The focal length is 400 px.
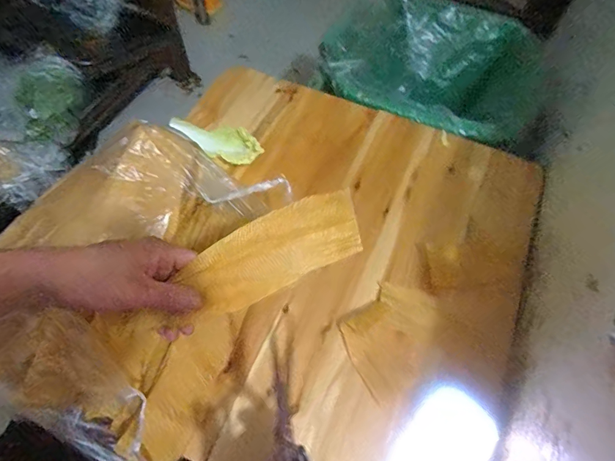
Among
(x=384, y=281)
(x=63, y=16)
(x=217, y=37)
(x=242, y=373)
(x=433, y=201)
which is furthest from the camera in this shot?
(x=217, y=37)

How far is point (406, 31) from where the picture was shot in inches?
41.87

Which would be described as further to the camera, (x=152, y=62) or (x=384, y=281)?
(x=152, y=62)

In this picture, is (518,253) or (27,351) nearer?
(27,351)

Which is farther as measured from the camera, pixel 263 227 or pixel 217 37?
pixel 217 37

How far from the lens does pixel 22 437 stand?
0.446 meters

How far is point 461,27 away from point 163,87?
112.2 cm

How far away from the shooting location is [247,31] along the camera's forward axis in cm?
202.0

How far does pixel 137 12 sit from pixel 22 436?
153.5cm

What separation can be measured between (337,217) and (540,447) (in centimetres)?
33.6

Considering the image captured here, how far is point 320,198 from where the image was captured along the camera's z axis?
1.253 feet

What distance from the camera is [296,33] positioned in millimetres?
2075

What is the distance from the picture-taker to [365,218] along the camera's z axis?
2.309 feet

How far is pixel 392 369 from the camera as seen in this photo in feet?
1.925

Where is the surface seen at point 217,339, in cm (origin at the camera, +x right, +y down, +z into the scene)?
(-12.8, 15.5, 57.4)

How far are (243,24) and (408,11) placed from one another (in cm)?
120.4

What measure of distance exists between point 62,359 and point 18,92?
98.7 centimetres

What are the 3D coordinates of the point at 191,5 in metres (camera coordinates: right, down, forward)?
(-0.549, -1.065, 1.908)

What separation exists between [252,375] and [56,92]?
1.067m

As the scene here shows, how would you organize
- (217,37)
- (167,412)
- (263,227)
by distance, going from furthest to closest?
(217,37) > (167,412) > (263,227)

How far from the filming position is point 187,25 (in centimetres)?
198.0

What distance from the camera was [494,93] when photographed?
103.9 cm

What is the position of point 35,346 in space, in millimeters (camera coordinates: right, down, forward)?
(-320, 136, 473)
